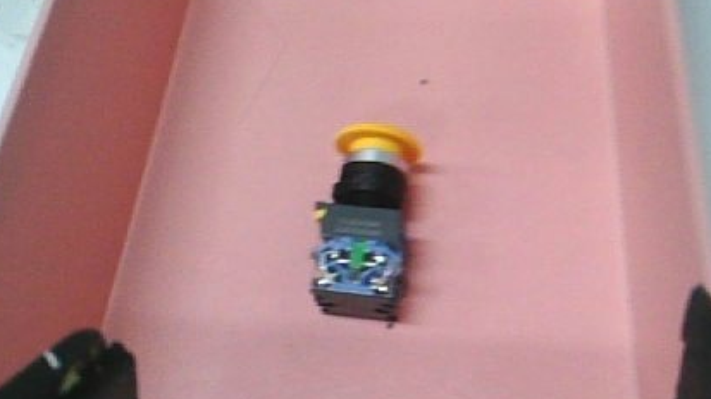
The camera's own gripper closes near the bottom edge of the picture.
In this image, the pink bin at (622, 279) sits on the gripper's right.
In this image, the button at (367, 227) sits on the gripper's left.
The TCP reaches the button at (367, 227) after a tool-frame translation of 1.1 centimeters to the left, 7.6 centimeters down and 20.9 centimeters forward.
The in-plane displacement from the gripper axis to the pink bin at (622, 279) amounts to 9.5 centimeters to the right and 10.2 centimeters down.
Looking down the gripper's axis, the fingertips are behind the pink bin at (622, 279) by 21.5 centimeters.
